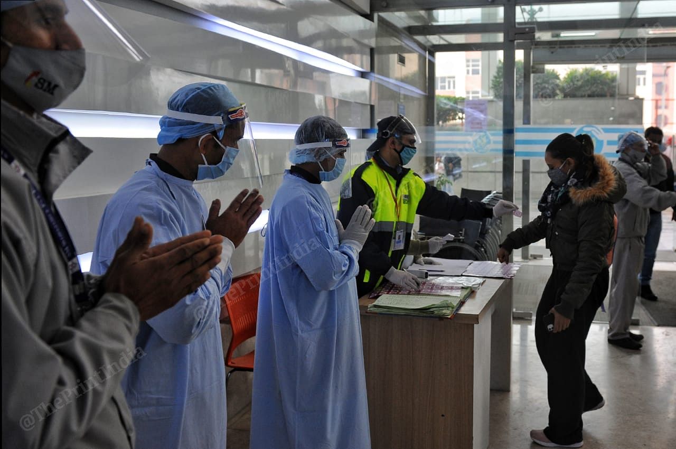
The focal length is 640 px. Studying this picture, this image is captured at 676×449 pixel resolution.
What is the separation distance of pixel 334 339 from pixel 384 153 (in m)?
1.19

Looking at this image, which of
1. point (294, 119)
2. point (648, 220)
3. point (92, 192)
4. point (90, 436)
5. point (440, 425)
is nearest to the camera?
point (90, 436)

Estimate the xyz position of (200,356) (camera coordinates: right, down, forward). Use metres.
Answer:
(-0.37, 0.36, 1.72)

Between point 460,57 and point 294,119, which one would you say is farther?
point 460,57

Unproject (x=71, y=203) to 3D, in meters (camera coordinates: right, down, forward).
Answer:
(-0.85, -0.07, 2.03)

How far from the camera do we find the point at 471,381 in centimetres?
282

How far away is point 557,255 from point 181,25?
199 cm

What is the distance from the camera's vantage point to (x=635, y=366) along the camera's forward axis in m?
4.47

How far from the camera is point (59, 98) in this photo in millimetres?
966

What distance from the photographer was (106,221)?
1.60 metres

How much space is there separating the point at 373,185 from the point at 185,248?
211cm

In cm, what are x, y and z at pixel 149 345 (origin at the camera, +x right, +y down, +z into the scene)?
(-47, 30, 160)

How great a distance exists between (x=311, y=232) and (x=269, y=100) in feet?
4.25

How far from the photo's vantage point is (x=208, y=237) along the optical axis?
1130 millimetres

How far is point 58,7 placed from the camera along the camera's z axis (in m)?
0.97

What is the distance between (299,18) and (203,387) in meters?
2.73

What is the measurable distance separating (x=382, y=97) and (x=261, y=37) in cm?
227

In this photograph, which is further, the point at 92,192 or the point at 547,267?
the point at 547,267

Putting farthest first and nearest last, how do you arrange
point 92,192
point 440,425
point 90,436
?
point 440,425 > point 92,192 > point 90,436

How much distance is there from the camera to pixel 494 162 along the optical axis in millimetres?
5660

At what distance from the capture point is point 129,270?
1.02 meters

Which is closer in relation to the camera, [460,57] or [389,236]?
[389,236]

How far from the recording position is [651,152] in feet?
17.9
